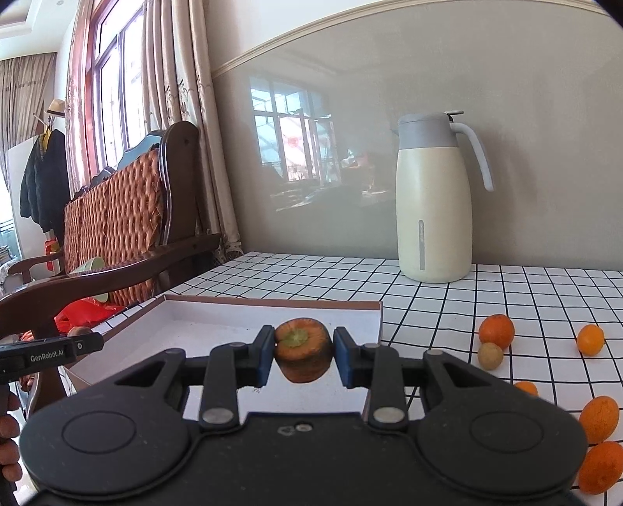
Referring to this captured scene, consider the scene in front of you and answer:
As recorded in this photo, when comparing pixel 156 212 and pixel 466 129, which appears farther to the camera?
pixel 156 212

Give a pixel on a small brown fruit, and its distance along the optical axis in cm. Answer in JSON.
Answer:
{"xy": [490, 355], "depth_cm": 22.6}

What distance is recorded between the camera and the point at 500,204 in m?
0.448

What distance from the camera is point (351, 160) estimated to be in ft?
1.943

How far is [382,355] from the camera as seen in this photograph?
88 mm

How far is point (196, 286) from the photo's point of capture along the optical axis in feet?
1.922

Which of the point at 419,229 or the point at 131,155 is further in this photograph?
the point at 131,155

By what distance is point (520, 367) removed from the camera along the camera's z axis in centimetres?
22.0

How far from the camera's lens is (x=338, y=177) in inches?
24.42

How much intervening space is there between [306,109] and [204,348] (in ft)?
1.799

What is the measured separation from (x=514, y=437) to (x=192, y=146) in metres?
0.857

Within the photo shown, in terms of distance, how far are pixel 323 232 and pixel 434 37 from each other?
515mm

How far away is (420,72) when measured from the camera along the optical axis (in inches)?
17.52

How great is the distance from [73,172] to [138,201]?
1409mm

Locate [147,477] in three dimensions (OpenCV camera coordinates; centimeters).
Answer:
(-2.7, 3.7, 3.5)

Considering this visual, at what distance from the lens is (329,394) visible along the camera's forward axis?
249 mm

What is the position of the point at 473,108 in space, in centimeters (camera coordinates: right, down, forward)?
(31.3, -29.2, 41.6)

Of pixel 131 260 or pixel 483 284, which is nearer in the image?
pixel 483 284
